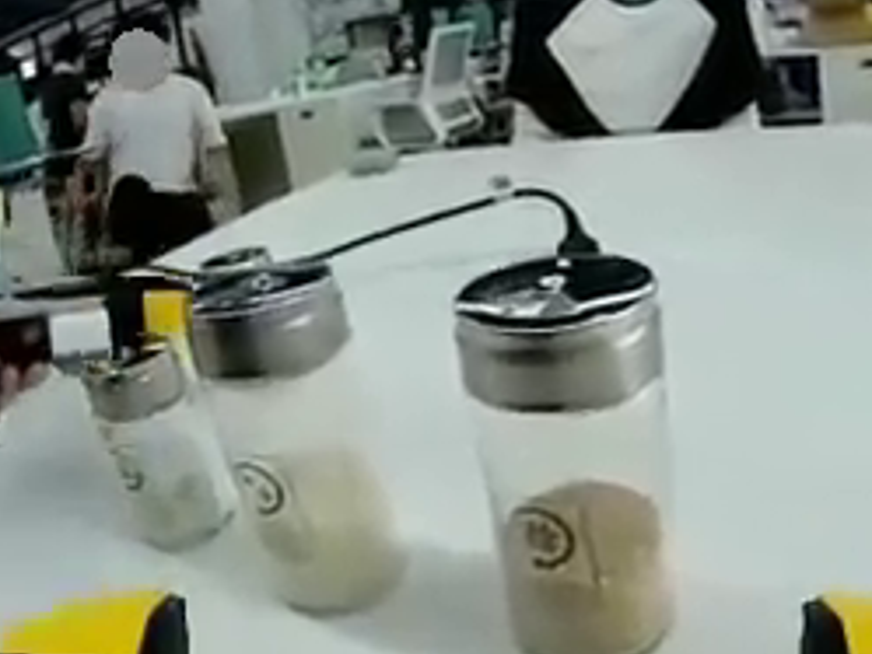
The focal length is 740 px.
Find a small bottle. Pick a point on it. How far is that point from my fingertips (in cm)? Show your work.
Where the fingertips would meet: at (552, 580), depth ≈ 12.8 cm
Small bottle: at (558, 337), depth ≈ 16.9 cm
Forward = object depth - fingertip depth = 16.9 - 12.8 = 4.1 cm
Right of the fingertips ≈ 0.4 cm
Down from the fingertips ≈ -4.2 cm
Straight-line distance = √(forward² + right² + down²) = √(4.1² + 0.4² + (-4.2)²) = 5.9 cm
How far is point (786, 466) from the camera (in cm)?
28.8
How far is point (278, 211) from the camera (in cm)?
98.5
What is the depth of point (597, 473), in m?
0.18
